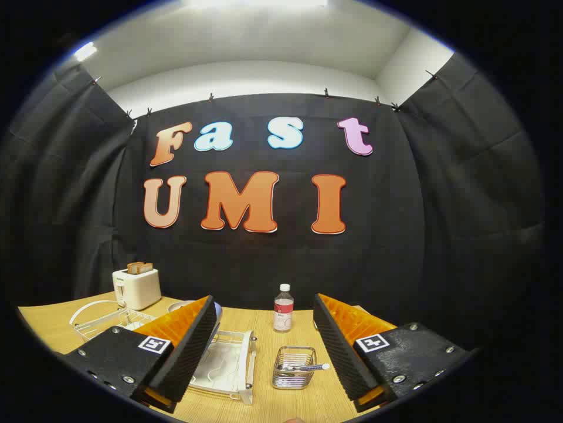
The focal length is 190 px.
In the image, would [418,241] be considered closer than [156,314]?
No

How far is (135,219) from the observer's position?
2.722 feet

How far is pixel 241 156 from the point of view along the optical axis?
85.4 cm

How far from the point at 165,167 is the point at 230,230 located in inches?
21.69

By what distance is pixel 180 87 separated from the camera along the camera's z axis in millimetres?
989

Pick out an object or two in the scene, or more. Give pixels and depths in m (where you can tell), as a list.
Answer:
- little wire basket [293,368]
- white dish rack [229,367]
- bottle [284,308]: 0.475 m
- table [258,405]
- toaster [136,286]: 0.474 m

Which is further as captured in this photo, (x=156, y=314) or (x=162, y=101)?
(x=162, y=101)

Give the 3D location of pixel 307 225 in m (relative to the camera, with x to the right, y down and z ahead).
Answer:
(0.109, 0.068, 0.794)

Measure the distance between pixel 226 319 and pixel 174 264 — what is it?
0.429m

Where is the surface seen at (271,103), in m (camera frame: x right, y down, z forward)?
(-0.038, -0.683, 0.905)

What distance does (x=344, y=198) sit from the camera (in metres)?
0.807

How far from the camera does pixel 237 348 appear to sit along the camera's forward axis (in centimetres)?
34.7

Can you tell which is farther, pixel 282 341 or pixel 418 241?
pixel 418 241

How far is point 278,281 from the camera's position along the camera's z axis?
76.0cm

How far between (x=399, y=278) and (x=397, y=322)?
0.981 feet

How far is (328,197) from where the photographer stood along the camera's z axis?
809mm

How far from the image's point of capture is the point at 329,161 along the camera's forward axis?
0.835 m

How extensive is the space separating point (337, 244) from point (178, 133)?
41.89 inches
